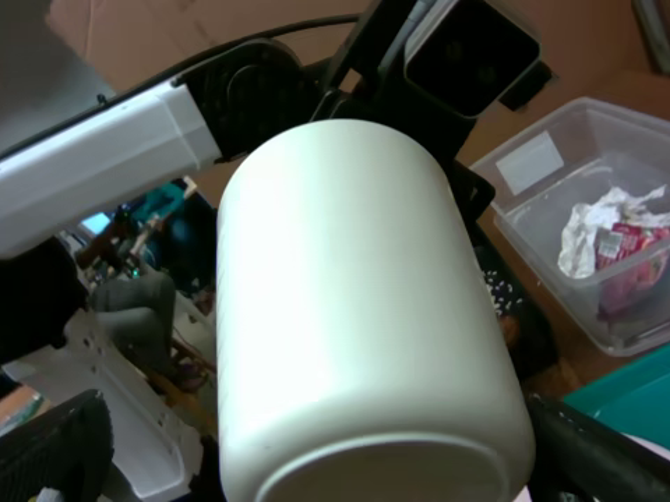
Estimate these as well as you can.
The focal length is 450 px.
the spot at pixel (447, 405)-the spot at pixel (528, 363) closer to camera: spot at pixel (447, 405)
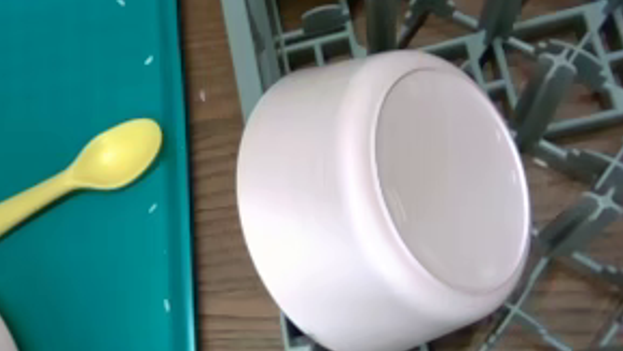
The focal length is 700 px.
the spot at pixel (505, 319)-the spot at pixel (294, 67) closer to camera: spot at pixel (505, 319)
